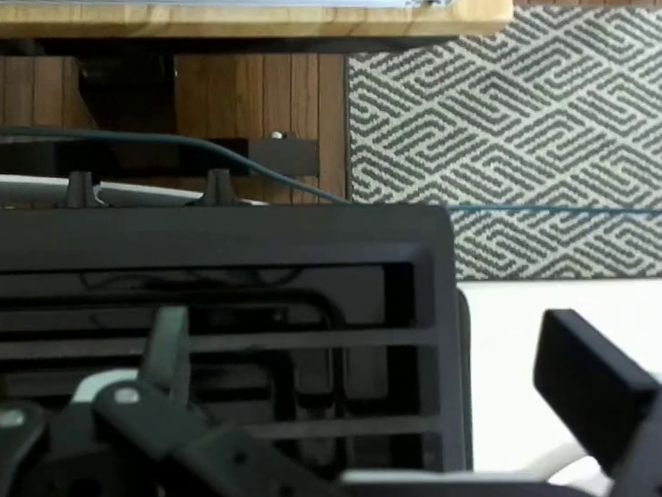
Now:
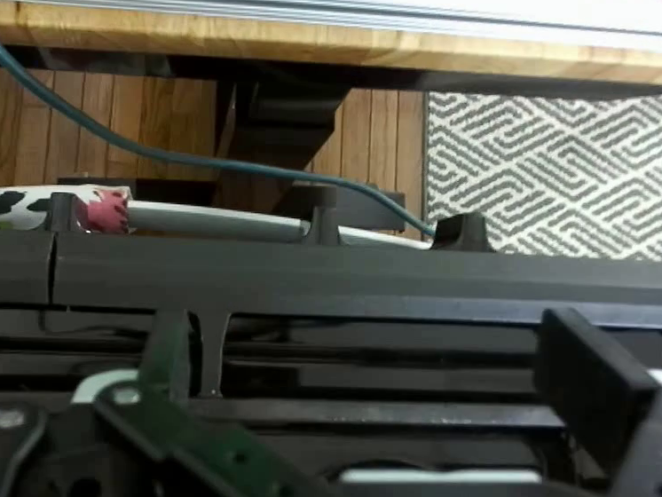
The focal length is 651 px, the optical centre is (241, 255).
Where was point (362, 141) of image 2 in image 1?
[283, 92]
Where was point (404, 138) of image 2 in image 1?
[325, 84]
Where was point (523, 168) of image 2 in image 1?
[444, 106]
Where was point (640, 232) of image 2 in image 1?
[563, 162]
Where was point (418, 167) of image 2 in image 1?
[340, 112]
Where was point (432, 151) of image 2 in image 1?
[353, 95]
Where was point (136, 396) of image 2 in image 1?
on the gripper
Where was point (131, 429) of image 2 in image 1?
on the gripper
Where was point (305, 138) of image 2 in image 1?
[150, 100]
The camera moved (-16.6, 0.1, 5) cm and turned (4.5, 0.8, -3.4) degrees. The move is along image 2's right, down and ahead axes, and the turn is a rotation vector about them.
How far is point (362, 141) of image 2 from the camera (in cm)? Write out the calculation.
Match in image 1: (283, 92)
Lens distortion: small
Without the rotation = (283, 92) rotated by (-4.5, -0.8, 3.4) degrees = (281, 148)
Parallax in x = 281 - 362 = -81 px
Pixels from centre = 281 - 241 = 40 px
Depth = (focal length × move right - pixels from centre × move ahead) / parallax = (651 × (-16.6) - 40 × 5) / (-81) = (-10806.6 - 200) / (-81) = -11006.6 / (-81) = 135.9 cm
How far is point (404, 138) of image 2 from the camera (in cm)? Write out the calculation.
Match in image 1: (325, 84)
Lens distortion: small
Without the rotation = (325, 84) rotated by (-4.5, -0.8, 3.4) degrees = (323, 143)
Parallax in x = 323 - 404 = -81 px
Pixels from centre = 323 - 241 = 82 px
Depth = (focal length × move right - pixels from centre × move ahead) / parallax = (651 × (-16.6) - 82 × 5) / (-81) = (-10806.6 - 410) / (-81) = -11216.6 / (-81) = 138.5 cm
